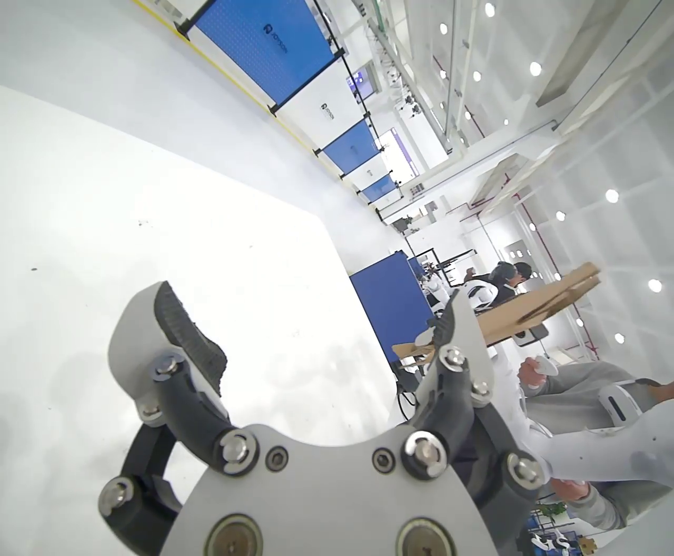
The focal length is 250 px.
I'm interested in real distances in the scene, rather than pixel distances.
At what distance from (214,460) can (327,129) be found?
4.62 metres

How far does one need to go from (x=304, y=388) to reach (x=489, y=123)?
723.9 centimetres

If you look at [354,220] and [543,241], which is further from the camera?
[543,241]

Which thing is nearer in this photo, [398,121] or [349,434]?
[349,434]

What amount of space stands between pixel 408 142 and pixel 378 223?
208.3cm

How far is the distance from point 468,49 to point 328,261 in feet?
19.67

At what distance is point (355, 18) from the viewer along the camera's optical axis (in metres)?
4.12

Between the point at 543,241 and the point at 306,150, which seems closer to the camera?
the point at 306,150

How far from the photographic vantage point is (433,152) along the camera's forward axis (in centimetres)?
608.4

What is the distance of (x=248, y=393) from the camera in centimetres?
29.5

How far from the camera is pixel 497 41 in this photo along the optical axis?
3975mm

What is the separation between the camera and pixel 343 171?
16.486ft

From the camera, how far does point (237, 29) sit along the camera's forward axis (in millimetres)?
2155

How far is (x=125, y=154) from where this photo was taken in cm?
28.6

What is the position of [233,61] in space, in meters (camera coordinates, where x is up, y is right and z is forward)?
(2.262, -0.959, 2.432)

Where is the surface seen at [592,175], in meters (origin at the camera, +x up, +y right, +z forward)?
(2.051, 4.980, 4.336)

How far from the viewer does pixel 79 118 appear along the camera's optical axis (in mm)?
248
